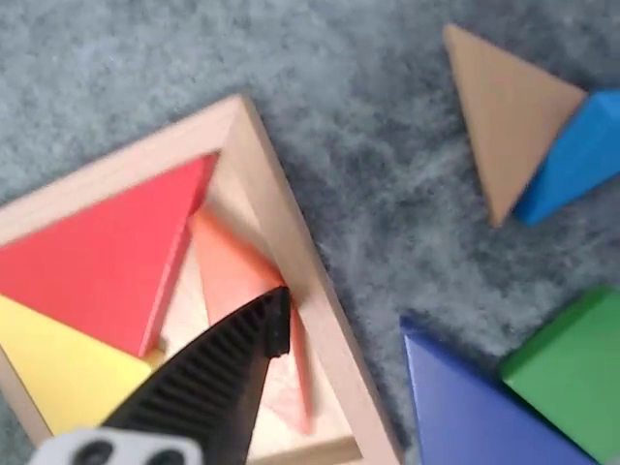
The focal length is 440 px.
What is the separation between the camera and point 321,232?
0.406 ft

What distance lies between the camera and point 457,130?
0.11 m

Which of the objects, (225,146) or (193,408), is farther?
(225,146)

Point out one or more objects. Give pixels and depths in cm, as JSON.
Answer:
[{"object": "tan triangle", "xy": [499, 106], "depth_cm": 10.1}, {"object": "orange triangle", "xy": [232, 275], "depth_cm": 12.5}, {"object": "green block", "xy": [568, 368], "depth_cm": 11.4}]

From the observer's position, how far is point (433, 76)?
0.350 feet

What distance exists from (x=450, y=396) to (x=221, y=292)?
71 millimetres

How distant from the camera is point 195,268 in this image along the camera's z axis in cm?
13.4

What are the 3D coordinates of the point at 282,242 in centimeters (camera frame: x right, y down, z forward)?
(-1.0, 0.3, 12.0)

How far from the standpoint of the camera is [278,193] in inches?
4.51

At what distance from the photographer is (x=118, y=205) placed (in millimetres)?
127

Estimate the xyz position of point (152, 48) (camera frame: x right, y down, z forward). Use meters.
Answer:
(-0.045, -0.049, 0.117)

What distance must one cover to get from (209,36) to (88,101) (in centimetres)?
4.2

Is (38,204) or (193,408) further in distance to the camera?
(38,204)

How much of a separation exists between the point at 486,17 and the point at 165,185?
9.2 centimetres

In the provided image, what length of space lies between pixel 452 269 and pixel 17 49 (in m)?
0.14

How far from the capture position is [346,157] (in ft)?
0.38

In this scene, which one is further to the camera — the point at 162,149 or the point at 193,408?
the point at 162,149

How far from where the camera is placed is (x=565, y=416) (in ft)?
0.39
